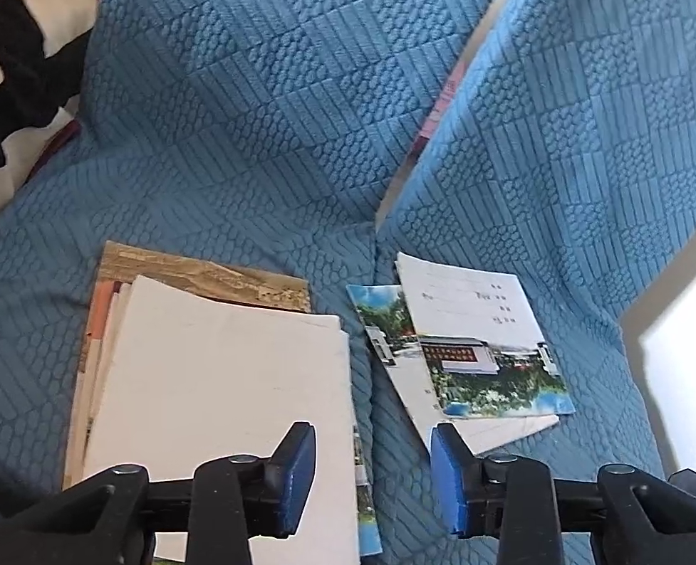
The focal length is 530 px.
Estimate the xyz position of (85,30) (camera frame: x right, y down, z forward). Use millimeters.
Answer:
(-291, -277, 475)

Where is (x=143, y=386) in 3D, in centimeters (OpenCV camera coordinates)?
(-13.6, 6.7, 32.2)

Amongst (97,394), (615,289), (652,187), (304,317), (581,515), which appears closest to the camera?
(581,515)

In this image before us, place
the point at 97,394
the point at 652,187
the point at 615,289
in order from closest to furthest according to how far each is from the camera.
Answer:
1. the point at 97,394
2. the point at 652,187
3. the point at 615,289

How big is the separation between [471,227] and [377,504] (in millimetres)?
329

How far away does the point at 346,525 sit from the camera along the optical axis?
31.1 cm

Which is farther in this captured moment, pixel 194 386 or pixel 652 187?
pixel 652 187

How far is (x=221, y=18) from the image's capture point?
0.461 metres

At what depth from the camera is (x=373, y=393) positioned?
18.14 inches

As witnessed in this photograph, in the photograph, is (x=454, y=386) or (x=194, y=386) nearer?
(x=194, y=386)

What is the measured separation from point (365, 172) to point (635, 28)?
0.329 metres

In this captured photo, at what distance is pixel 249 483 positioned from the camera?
0.096m

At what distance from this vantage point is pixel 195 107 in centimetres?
52.1

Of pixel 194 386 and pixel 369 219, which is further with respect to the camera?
pixel 369 219

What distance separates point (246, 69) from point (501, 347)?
1.317ft

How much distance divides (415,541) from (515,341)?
10.89 inches

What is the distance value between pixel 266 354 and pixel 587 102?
0.395 m

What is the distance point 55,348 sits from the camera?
35.8 centimetres

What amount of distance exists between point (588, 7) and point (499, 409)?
40.4cm

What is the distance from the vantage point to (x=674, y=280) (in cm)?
66.2

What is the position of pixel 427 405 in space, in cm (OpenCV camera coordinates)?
(7.2, 11.2, 46.1)

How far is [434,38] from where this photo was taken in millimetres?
463

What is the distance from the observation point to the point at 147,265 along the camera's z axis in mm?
435
